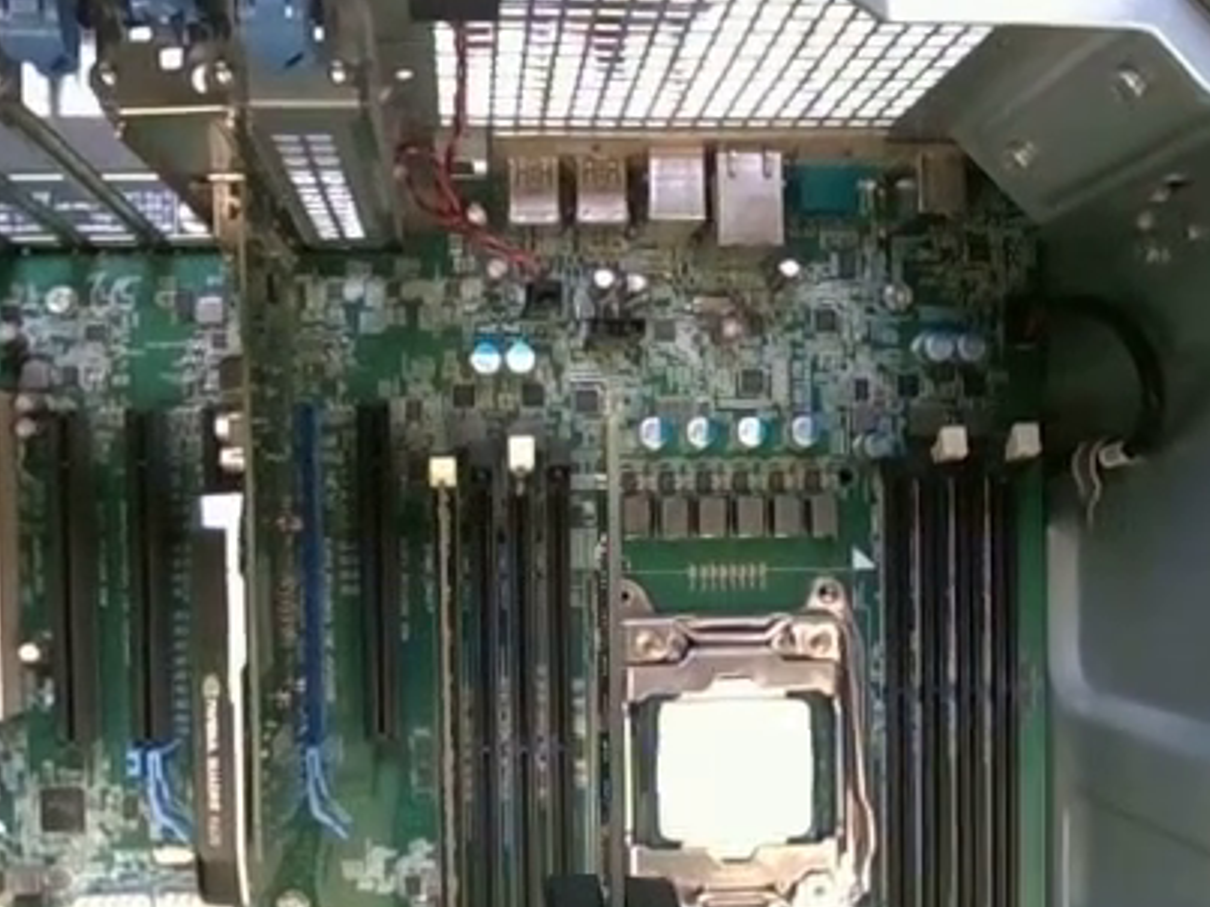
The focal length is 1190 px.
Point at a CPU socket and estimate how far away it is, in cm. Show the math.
Pixel: (752, 821)
Edges: (630, 767), (864, 759)
Size in pixels = sqrt((864 - 630)**2 + (767 - 759)**2) = 234 px
Real size ~ 6.5 cm
Distance from the camera = focal length * real size / size in pixels = 1190 * 6.5 / 234 = 33.1 cm
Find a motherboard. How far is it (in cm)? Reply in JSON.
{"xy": [331, 599], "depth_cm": 32.2}
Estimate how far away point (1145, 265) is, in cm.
27.8
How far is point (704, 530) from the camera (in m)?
0.321
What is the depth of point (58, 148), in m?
0.235
